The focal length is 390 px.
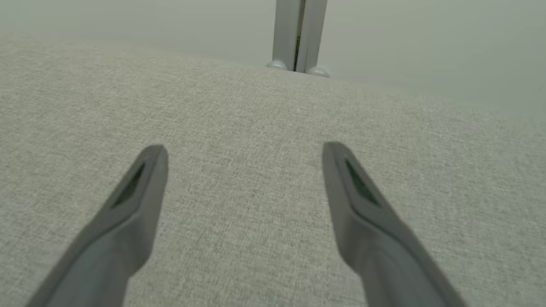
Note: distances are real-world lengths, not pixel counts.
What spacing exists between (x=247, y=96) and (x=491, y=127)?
6.60 inches

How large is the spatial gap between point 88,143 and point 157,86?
0.081 meters

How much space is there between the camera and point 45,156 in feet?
0.664

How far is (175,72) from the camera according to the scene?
30.2cm

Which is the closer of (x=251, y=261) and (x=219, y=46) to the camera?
(x=251, y=261)

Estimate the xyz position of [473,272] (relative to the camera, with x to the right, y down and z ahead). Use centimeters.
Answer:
(8.3, 4.9, 17.5)

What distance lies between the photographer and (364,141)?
24.4 centimetres

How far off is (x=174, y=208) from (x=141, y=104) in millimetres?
102

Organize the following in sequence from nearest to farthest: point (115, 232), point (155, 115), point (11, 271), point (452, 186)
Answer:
point (115, 232), point (11, 271), point (452, 186), point (155, 115)

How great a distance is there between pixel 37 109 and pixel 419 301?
25.3cm

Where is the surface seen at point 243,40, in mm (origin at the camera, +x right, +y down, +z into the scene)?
(-48, -189, 633)

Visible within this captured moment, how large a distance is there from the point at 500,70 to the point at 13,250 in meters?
0.614

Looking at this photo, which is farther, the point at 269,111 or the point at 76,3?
the point at 76,3

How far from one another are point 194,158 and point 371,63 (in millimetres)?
462

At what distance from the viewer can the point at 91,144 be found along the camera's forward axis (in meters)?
0.213

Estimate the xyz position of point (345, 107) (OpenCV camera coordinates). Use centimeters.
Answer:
(5.0, -3.3, 28.0)

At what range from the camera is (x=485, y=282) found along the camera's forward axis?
172mm

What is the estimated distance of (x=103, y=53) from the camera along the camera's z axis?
0.332 meters

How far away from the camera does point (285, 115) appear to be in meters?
0.260

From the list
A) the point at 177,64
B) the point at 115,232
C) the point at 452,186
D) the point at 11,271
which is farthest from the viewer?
the point at 177,64

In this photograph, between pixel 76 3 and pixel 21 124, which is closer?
pixel 21 124

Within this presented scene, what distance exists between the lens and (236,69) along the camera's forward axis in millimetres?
319

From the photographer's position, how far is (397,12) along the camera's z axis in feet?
1.820
